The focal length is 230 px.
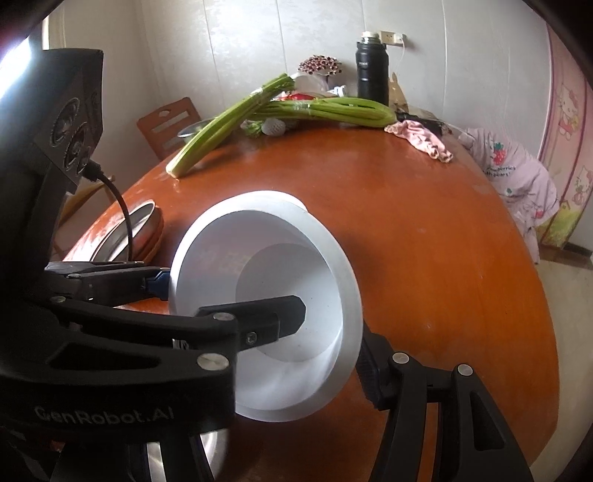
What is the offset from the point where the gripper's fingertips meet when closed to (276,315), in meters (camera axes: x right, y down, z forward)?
(-0.007, -0.012, -0.039)

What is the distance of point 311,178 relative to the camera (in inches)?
14.02

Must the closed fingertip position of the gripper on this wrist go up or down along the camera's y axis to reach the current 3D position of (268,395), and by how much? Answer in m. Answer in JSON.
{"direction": "down", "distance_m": 0.034}

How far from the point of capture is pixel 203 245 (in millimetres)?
115

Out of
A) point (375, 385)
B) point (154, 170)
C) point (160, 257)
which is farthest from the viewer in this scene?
point (154, 170)

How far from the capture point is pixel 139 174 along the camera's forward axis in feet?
3.608

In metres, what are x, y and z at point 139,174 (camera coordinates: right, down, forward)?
(-0.920, -0.480, 1.096)

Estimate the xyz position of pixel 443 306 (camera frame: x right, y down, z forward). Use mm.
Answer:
(143, 50, 180)

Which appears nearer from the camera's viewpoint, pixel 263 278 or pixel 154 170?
pixel 263 278

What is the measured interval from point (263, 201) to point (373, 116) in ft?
1.863

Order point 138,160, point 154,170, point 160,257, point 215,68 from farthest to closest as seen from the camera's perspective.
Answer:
point 138,160
point 215,68
point 154,170
point 160,257

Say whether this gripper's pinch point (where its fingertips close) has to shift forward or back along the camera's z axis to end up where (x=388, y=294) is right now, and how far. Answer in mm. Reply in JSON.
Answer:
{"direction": "forward", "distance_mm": 70}

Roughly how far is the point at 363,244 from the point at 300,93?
20.88 inches

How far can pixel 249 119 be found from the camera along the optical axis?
0.501 metres

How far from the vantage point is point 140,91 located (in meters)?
0.894

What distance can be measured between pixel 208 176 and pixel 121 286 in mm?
370

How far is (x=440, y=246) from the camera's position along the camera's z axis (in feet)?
0.751

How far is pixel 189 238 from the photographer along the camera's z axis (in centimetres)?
11.1

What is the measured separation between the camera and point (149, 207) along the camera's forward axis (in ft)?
0.926

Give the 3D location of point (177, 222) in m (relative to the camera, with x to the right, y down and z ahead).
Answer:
(-0.177, -0.049, 0.321)

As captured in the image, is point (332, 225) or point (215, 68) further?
point (215, 68)

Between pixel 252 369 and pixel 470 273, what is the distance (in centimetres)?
23.8

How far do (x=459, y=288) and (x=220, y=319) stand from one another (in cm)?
22.8

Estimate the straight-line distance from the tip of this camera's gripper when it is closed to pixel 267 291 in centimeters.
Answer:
2.3

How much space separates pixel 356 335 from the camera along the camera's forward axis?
0.249ft

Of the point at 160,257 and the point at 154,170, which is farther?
the point at 154,170
